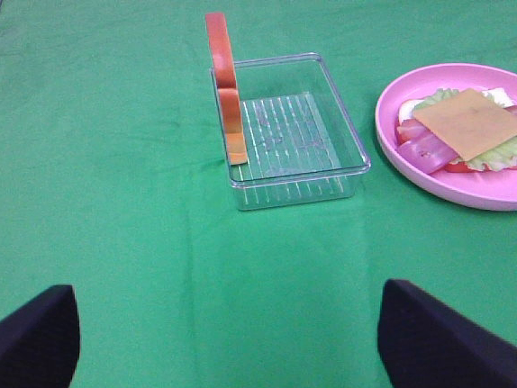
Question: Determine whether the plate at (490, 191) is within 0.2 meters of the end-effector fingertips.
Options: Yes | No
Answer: No

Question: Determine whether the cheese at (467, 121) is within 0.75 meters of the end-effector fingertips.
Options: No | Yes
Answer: Yes

